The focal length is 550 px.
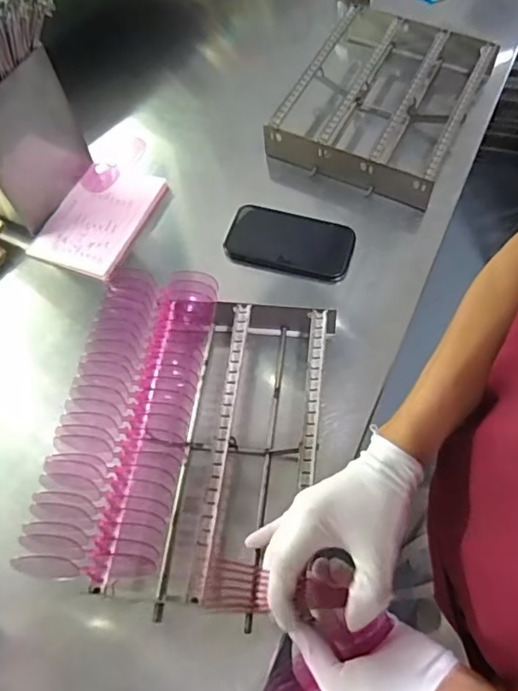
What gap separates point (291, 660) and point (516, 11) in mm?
2105

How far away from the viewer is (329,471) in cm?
59.9

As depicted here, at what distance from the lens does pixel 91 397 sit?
1.810ft

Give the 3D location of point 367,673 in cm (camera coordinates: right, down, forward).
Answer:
(8.2, 24.4, 43.3)

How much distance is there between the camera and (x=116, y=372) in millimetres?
567

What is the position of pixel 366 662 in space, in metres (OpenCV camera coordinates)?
(0.083, 0.241, 0.441)

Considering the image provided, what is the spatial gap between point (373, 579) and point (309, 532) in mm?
54

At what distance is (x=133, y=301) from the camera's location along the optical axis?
0.58m

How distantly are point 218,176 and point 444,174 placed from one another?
330mm

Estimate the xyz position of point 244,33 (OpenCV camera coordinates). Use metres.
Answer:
(-0.029, -0.642, 1.096)

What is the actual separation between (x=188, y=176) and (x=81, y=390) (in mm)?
396

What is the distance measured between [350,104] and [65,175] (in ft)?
1.39

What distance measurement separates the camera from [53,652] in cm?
57.0

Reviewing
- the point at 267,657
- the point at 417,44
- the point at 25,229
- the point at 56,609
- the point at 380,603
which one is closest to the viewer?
the point at 380,603

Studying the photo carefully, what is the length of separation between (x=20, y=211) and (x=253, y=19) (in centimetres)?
65.1

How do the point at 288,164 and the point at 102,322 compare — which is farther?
the point at 288,164

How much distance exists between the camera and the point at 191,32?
100.9 centimetres

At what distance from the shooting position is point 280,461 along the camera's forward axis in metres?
0.61

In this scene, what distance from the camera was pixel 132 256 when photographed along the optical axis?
2.581ft

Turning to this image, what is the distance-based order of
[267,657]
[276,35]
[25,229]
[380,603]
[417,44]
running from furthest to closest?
[276,35] > [417,44] > [25,229] > [267,657] > [380,603]

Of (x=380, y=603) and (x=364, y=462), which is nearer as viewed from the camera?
(x=380, y=603)

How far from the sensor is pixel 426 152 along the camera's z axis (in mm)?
784

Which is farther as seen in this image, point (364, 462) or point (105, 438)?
point (105, 438)
